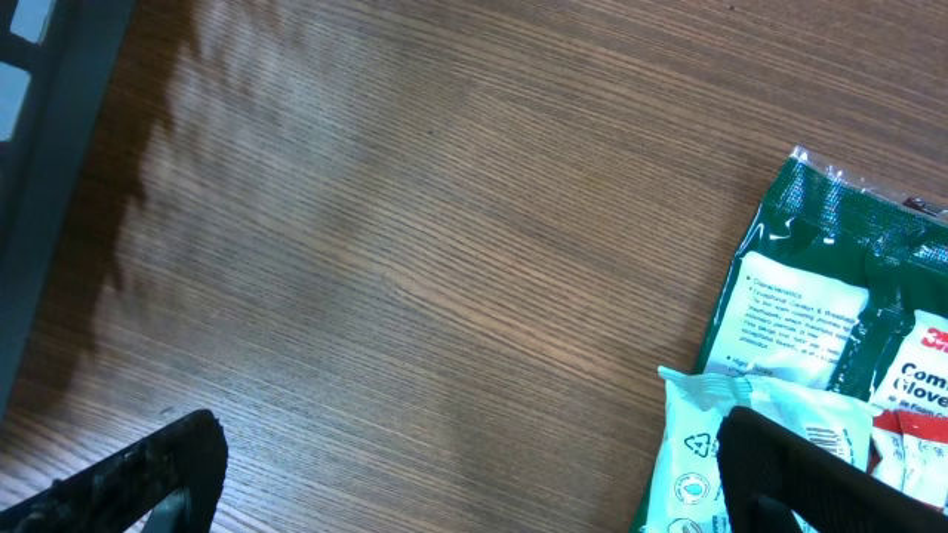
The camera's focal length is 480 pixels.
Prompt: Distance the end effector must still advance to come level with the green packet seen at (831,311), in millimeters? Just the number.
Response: 101

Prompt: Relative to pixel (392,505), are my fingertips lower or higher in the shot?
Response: Higher

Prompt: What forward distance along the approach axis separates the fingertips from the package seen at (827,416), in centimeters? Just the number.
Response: 7.0

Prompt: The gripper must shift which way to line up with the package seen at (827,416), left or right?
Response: right

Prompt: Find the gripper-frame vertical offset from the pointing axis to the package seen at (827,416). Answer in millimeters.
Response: down by 61

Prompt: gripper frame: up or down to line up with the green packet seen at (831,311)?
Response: down

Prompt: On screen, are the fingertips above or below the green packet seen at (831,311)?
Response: Below

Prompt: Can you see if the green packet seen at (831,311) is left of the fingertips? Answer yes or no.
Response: No

